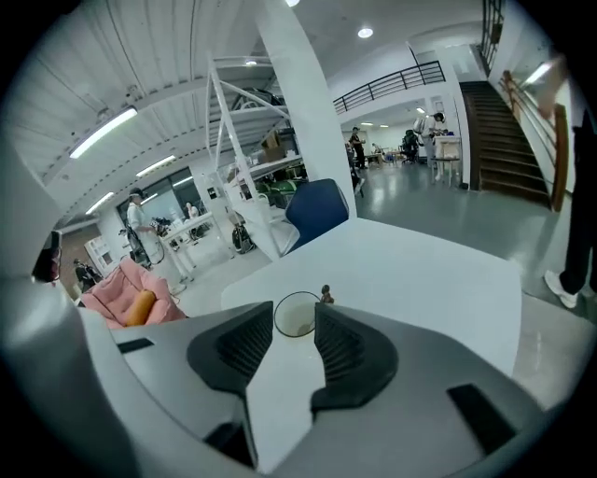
camera-to-cup at <296, 316> distance (inches): 7.7
depth to point <291, 325> (inches): 7.2
d(the cup at <296, 316>, point <190, 253>) (inches): 155.6
